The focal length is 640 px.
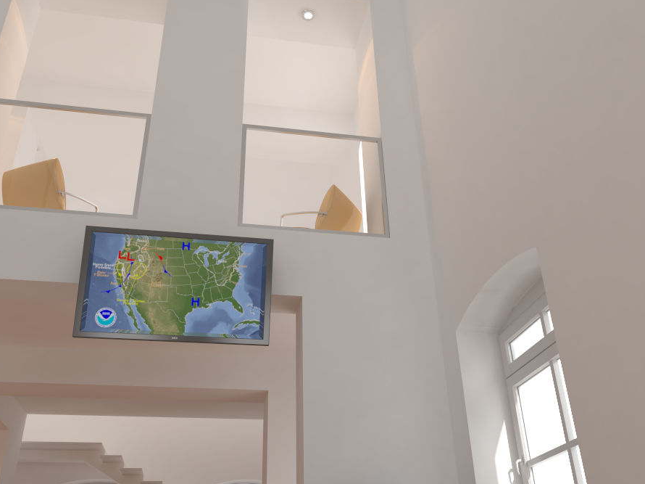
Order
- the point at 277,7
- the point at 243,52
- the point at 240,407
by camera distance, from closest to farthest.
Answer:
the point at 243,52 < the point at 277,7 < the point at 240,407

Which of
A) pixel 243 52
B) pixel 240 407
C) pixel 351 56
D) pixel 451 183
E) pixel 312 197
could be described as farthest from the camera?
pixel 240 407

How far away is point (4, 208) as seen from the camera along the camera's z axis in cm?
501

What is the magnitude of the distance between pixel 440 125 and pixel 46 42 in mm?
5232

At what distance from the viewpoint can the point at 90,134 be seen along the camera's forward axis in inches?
217

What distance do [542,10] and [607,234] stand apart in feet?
5.18

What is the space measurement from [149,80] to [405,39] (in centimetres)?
361

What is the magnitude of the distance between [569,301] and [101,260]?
3.22 metres

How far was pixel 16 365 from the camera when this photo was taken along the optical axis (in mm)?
6804

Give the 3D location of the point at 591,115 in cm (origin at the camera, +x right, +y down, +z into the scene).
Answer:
(137, -64, 327)

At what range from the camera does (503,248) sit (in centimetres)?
414

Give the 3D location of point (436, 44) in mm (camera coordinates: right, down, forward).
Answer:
(1022, -1764, 5776)

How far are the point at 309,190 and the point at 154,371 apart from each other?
2905mm

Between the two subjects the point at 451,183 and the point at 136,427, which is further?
the point at 136,427

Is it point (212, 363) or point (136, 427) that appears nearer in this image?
point (212, 363)

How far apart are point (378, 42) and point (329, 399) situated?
3.85 m

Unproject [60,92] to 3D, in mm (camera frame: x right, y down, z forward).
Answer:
(-3419, -1947, 8449)

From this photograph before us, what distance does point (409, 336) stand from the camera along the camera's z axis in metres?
5.08

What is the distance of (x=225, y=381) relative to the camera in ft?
23.4

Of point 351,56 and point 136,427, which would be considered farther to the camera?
point 136,427

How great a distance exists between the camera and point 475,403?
180 inches

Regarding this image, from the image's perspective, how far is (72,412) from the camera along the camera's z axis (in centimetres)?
914

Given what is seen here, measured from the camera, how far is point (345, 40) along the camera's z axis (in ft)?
24.7
